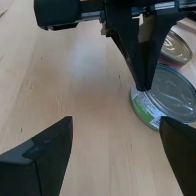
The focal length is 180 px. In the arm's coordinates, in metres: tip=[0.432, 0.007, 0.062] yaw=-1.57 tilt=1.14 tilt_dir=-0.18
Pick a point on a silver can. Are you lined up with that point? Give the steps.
Silver can: at (169, 103)
Going straight down, the gripper lands at: (86, 163)
Gap right in the picture ≈ 0.081 m
Gap up in the picture ≈ 0.067 m
Picture right, in the arm's axes = (cos(yaw), sin(yaw)) = (cos(-1.57), sin(-1.57)) = (0.001, -1.000)
Picture up, in the arm's axes = (-sin(yaw), cos(yaw)) = (1.000, 0.001)
Move = gap right × picture right + gap up × picture up = 0.081 × (0.001, -1.000) + 0.067 × (1.000, 0.001) = (0.067, -0.081) m
Target = tip + move = (0.432, 0.007) + (0.067, -0.081) = (0.499, -0.074) m
Distance to move = √(0.067² + (-0.081)²) = 0.105 m
Lined up (within 0.02 m)? 0.105 ≥ 0.02, so no
